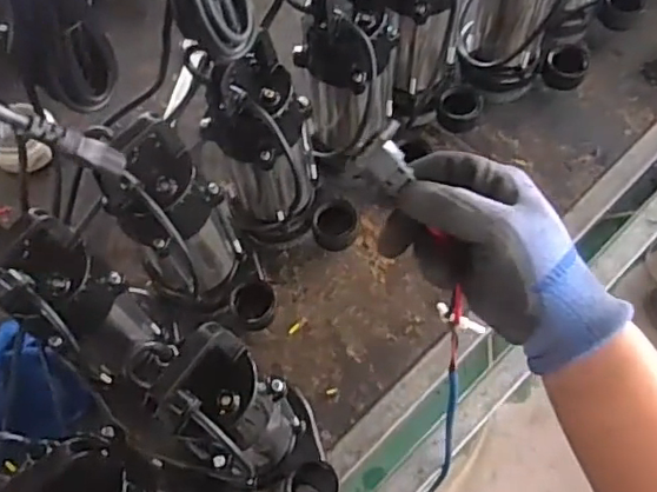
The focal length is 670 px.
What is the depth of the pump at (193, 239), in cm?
68.4
